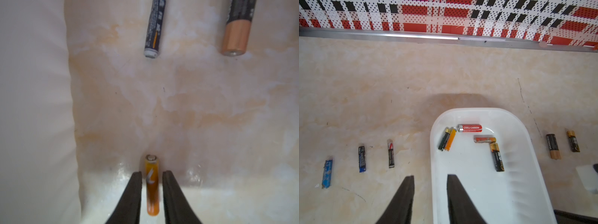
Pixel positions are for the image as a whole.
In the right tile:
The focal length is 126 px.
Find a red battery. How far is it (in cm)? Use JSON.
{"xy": [470, 128], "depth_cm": 25.9}
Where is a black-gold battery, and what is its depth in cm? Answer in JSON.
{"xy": [496, 158], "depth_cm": 24.4}
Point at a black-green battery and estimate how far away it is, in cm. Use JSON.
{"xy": [443, 140], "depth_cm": 25.0}
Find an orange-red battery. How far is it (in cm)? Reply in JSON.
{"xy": [484, 139], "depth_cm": 25.7}
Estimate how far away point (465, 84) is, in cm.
31.8
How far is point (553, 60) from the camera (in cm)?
37.5
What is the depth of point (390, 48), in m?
0.336
